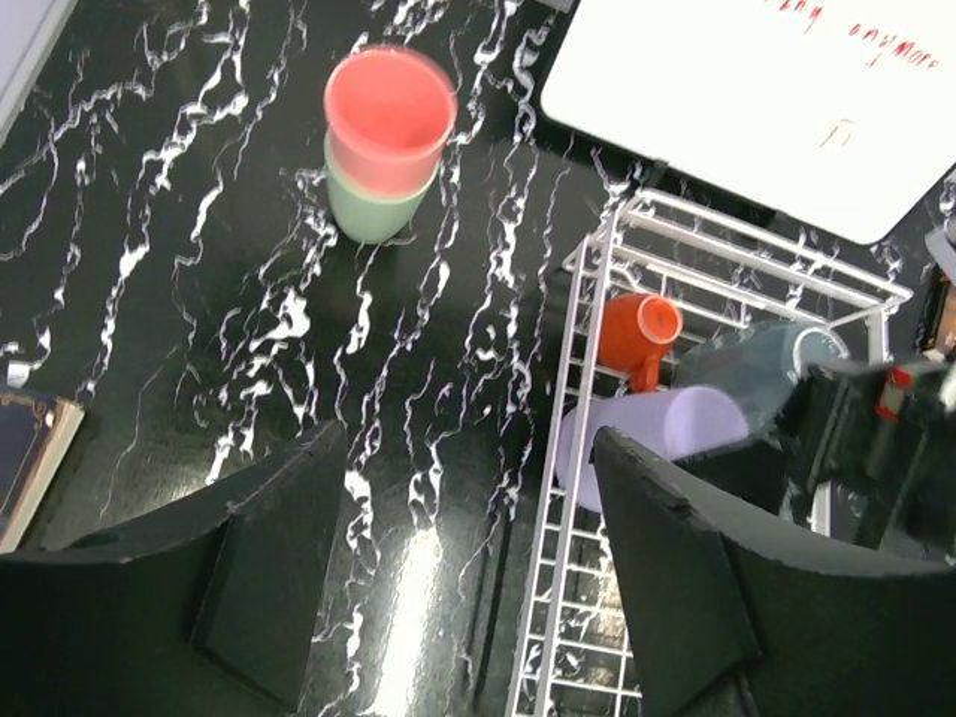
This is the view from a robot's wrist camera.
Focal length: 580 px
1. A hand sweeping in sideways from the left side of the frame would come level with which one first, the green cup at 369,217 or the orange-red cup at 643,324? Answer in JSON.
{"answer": "the green cup"}
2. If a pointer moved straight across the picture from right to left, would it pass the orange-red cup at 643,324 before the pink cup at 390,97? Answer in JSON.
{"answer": "yes"}
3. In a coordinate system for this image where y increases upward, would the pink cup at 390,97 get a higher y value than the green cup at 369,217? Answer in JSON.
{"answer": "yes"}
